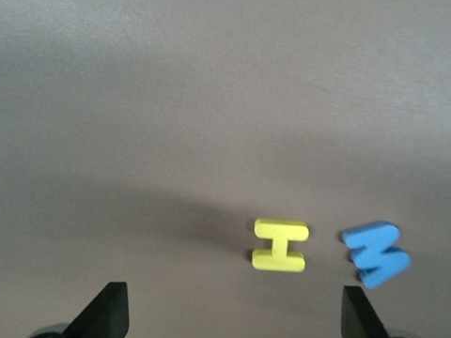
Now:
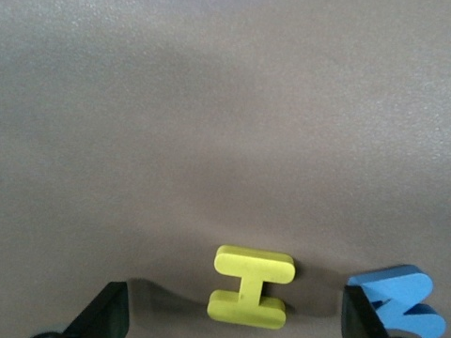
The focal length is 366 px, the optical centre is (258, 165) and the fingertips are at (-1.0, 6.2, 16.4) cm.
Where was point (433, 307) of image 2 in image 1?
[401, 247]
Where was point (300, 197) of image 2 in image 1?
[303, 179]
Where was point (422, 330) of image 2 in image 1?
[394, 263]
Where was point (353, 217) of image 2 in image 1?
[343, 191]
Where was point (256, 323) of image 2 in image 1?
[285, 268]
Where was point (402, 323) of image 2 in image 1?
[379, 259]
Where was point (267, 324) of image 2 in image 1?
[292, 269]
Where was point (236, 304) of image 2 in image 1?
[271, 257]
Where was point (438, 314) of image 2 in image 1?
[405, 252]
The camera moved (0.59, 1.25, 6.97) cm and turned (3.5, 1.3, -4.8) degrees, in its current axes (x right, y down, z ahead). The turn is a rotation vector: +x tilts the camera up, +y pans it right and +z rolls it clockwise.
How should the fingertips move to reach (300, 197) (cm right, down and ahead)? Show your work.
In image 1: (303, 179)
Lens distortion: small
With the camera's turn undone = (303, 179) rotated by (-3.5, -1.3, 4.8) degrees = (293, 205)
Disparity in y = 205 - 197 = 8 px, too small to triangulate
Estimated depth ≈ 14.4 cm
Right of the camera = (x - centre x) · depth / focal length = (300 - 258) · 14.4 / 366 = 1.7 cm
Down from the camera = (y - centre y) · depth / focal length = (197 - 165) · 14.4 / 366 = 1.3 cm
Offset = (right, down, depth) - fingertips = (1.7, 1.3, 14.4) - (-1.0, 6.2, 16.4) = (2.7, -4.9, -2.0) cm
Between the fingers? no
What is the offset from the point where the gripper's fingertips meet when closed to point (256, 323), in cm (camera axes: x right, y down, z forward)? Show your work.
In image 1: (285, 268)
Lens distortion: small
With the camera's turn undone = (285, 268) rotated by (-3.5, -1.3, 4.8) degrees = (267, 294)
Disparity in y = 294 - 323 = -29 px
Pixels from centre = 294 - 165 = 129 px
Depth = (focal length · move down - pixels from centre · move ahead) / disparity = (366 · 1.25 - 129 · 6.97) / (-29) = (457.5 - 899.13) / (-29) = -441.63 / (-29) = 15.2 cm
Right of the camera = (x - centre x) · depth / focal length = (256 - 258) · 15.2 / 366 = -0.1 cm
Down from the camera = (y - centre y) · depth / focal length = (323 - 165) · 15.2 / 366 = 6.6 cm
Offset = (right, down, depth) - fingertips = (-0.1, 6.6, 15.2) - (-1.0, 6.2, 16.4) = (0.9, 0.4, -1.2) cm
Between the fingers? yes
